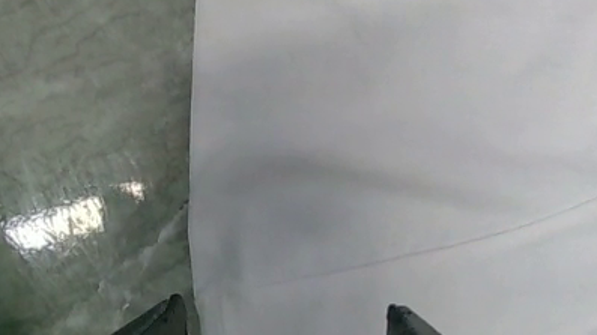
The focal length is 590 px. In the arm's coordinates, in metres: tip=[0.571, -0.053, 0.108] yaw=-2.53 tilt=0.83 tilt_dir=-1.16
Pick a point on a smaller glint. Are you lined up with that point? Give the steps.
Smaller glint: pixel (134, 190)
Where the gripper would land if it went straight down: (246, 274)
Error right in the picture ~ -0.043 m
Error up in the picture ~ 0.033 m
Picture right, in the arm's axes = (cos(yaw), sin(yaw)) = (cos(-2.53), sin(-2.53)) = (-0.819, -0.574)
Picture up, in the arm's axes = (-sin(yaw), cos(yaw)) = (0.574, -0.819)
Move = error right * picture right + error up * picture up = -0.043 * (-0.819, -0.574) + 0.033 * (0.574, -0.819) = (0.054, -0.002) m
Goal = tip + move = (0.571, -0.053) + (0.054, -0.002) = (0.625, -0.055) m
Length of the move = sqrt(0.054**2 + (-0.002)**2) = 0.054 m
Lined up (within 0.02 m)? 0.054 >= 0.02, so no
